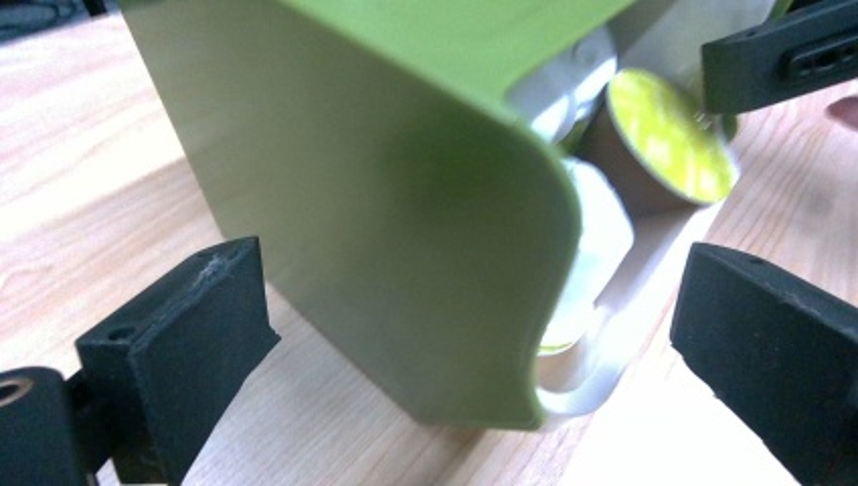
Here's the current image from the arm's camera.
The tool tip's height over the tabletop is 0.068 m.
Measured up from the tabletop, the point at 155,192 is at 0.000 m.
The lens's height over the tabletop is 0.161 m.
